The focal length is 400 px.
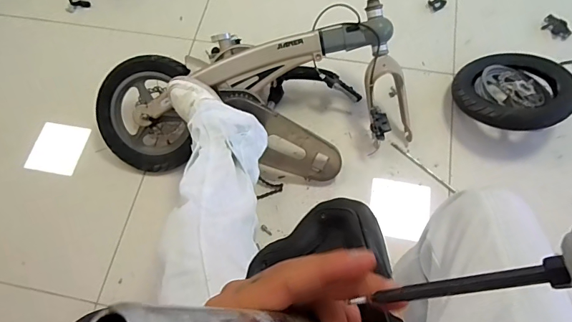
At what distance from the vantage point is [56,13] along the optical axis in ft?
4.370

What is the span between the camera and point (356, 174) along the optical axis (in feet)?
3.415

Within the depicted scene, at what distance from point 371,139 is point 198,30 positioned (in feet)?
2.166

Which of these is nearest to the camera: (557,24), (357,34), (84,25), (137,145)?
(357,34)

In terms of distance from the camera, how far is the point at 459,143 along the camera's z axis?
1.058 metres

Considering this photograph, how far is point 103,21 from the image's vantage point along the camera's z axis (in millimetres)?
1316

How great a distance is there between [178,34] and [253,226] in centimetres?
88.7

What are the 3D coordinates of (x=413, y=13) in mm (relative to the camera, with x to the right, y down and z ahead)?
(398, -459, 1236)

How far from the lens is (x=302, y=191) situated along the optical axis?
1.029 metres

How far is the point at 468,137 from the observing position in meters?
1.068

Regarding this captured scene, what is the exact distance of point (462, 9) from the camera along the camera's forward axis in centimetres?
125.9

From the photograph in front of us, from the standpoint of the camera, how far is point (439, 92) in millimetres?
1117

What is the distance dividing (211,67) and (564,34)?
41.21 inches

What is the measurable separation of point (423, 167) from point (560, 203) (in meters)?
0.349

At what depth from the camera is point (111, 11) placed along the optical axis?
4.376 feet

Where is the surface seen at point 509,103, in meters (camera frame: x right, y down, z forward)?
(0.581, -0.149, 1.029)

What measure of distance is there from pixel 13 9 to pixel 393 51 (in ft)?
4.204

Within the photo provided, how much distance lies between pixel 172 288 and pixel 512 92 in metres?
0.965

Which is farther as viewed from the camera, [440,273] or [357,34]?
[357,34]

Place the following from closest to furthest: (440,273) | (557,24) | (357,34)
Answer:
(440,273) < (357,34) < (557,24)

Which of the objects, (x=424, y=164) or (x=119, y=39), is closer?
(x=424, y=164)

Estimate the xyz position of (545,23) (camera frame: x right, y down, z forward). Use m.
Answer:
(0.784, -0.416, 1.193)

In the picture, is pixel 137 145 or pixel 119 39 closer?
pixel 137 145
